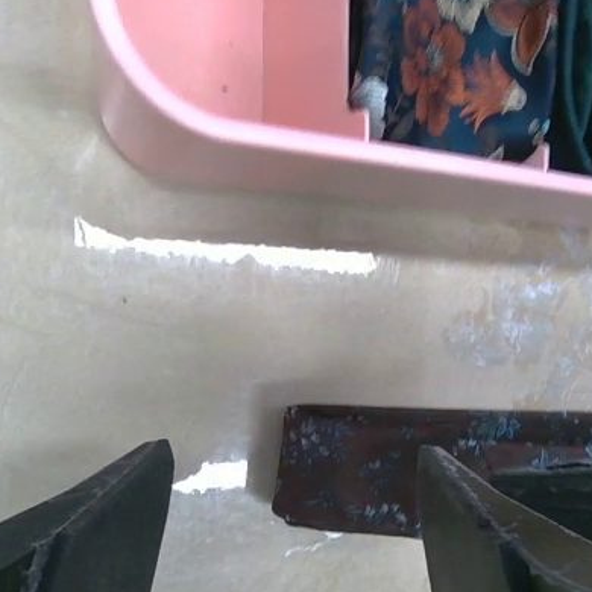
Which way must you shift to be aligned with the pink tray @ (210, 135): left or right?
left
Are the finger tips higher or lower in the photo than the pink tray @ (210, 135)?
lower
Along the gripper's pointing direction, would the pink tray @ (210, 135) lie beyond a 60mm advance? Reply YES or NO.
NO
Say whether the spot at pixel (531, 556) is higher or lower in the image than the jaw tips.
lower
